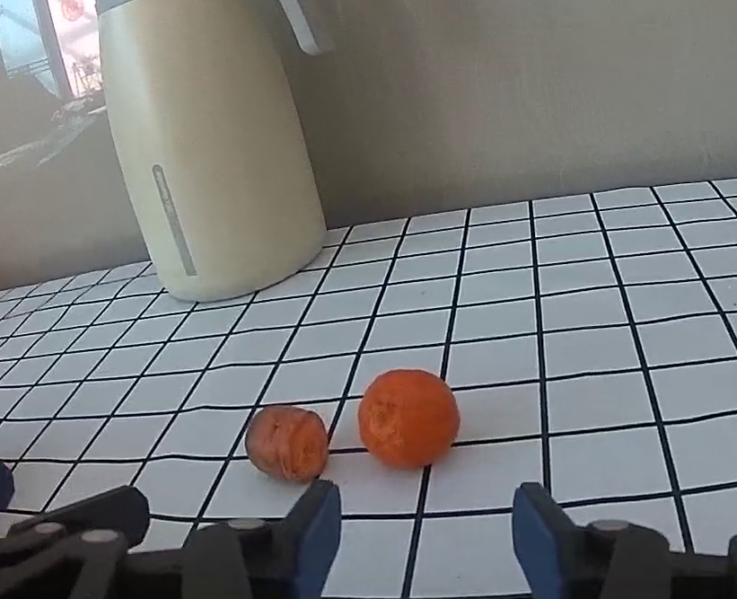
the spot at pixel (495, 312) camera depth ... 0.358 meters.
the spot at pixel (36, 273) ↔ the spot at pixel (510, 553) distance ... 0.622 meters.
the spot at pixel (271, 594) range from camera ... 0.089 meters.
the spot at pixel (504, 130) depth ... 0.505 meters.
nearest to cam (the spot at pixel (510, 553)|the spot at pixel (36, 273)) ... The spot at pixel (510, 553).
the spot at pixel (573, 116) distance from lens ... 0.488 meters.
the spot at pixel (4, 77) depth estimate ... 0.573 meters.
